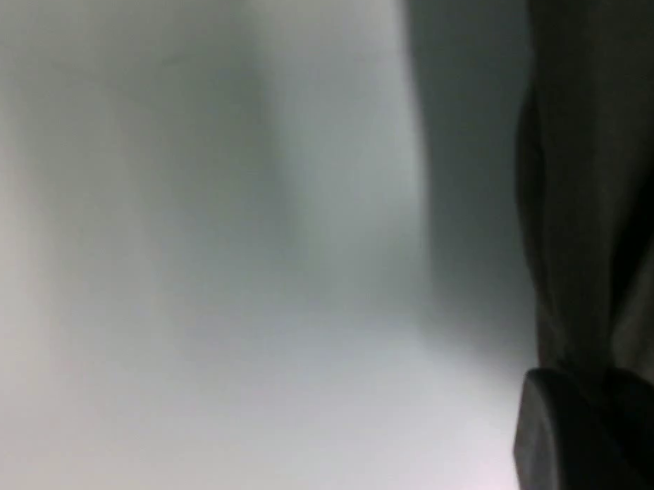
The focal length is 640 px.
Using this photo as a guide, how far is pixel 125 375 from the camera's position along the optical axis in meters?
0.14

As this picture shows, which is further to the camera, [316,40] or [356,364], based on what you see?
[356,364]

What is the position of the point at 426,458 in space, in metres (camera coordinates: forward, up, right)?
(0.157, -0.053, 0.025)

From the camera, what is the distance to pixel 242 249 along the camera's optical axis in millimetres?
139

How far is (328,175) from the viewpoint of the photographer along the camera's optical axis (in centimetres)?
13.7

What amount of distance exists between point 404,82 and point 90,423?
0.10 metres

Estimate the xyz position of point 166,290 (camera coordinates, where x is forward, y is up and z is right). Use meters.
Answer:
(0.140, -0.010, -0.035)

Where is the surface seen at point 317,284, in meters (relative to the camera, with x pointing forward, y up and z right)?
(0.143, -0.009, -0.002)

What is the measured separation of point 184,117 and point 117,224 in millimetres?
27

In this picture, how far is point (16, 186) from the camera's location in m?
0.13

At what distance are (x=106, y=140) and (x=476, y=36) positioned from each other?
0.257 ft

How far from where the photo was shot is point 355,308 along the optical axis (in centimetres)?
14.6

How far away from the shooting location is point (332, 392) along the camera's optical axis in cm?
15.0

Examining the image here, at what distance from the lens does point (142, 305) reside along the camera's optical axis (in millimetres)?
140

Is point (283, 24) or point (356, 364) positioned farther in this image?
point (356, 364)

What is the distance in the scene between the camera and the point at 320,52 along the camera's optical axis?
130 mm

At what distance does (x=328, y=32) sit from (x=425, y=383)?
83 mm

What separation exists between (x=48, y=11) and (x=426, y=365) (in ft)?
0.36

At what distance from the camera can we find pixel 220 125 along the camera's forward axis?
0.13 m

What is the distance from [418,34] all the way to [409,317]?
6.2 cm
